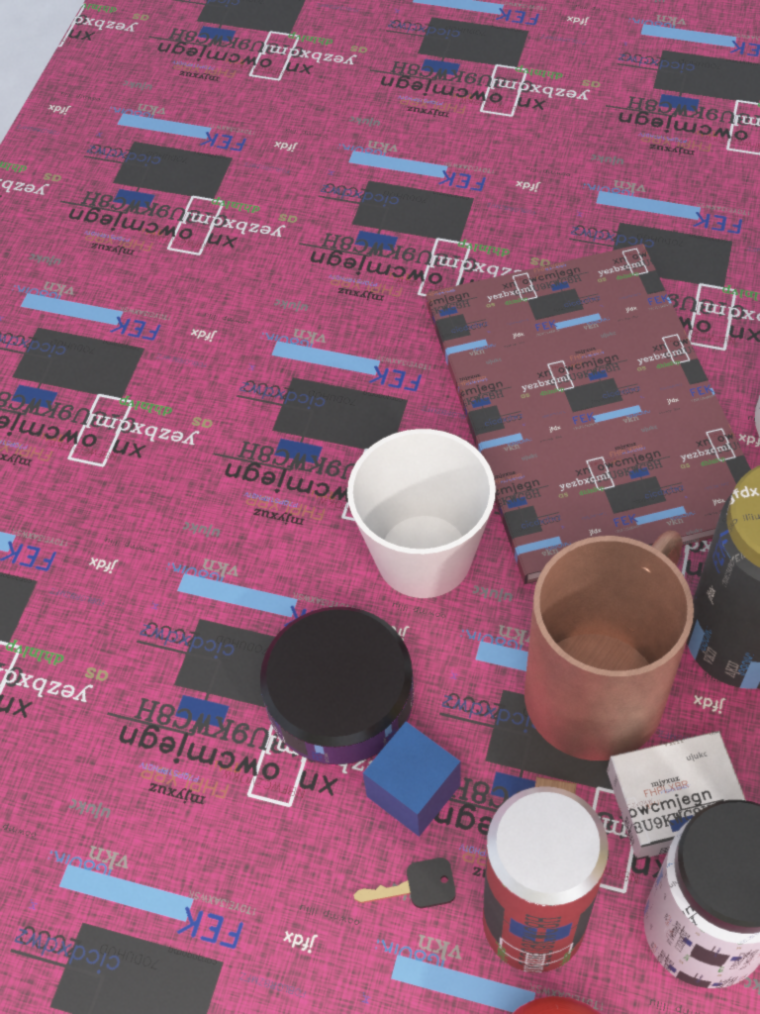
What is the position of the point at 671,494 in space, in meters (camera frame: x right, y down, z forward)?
(0.177, -0.008, 0.821)

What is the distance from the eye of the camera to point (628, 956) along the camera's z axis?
69.2cm

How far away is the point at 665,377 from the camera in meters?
0.867

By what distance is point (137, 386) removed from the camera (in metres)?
0.900

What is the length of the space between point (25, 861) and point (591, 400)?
43.8cm

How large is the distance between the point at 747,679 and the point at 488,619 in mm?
151

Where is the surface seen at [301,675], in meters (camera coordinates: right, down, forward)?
(-0.043, 0.093, 0.745)

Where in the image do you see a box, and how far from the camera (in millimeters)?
[670,788], 713 millimeters

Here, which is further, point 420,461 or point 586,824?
point 420,461

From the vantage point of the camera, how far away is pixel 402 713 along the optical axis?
740mm

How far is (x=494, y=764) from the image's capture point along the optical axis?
74.9cm

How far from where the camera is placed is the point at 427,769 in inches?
27.99

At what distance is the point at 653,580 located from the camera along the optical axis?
0.707 metres

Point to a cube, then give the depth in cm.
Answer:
(412, 778), 70.9 cm

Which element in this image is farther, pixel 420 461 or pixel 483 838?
pixel 420 461

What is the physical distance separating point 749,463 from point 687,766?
21.9 centimetres

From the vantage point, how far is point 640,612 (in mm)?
741

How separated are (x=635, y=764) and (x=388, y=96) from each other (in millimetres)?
567

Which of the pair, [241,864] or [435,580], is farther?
[435,580]
